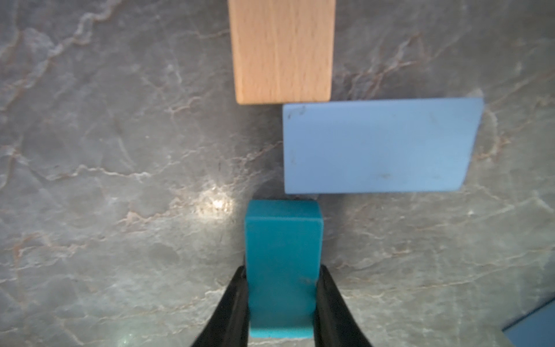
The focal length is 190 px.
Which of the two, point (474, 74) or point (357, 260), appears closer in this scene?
point (474, 74)

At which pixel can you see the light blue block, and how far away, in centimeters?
[374,146], 6.3 centimeters

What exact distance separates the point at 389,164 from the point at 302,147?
1.15 inches

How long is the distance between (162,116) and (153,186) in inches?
1.15

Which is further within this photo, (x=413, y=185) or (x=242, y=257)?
(x=242, y=257)

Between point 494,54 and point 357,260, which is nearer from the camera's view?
point 494,54

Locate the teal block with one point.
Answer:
[281,235]

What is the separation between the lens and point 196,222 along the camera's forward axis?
3.57 inches

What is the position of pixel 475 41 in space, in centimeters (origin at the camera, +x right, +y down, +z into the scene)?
(6.7, -4.1, 6.6)

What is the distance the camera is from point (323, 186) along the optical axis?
0.067 meters

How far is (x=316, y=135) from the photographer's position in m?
0.062

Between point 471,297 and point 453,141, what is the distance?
0.090 m

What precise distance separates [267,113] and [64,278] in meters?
0.136

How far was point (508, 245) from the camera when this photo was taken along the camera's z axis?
0.090 m

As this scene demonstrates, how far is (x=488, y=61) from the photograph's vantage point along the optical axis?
0.068 m

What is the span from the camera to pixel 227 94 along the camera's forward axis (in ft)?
0.241

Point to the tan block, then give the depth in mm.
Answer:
[281, 51], 56 mm

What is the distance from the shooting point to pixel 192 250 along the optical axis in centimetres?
9.6

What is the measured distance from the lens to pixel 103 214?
0.298 ft

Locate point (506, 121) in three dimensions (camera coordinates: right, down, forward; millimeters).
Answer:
(87, -17, 74)
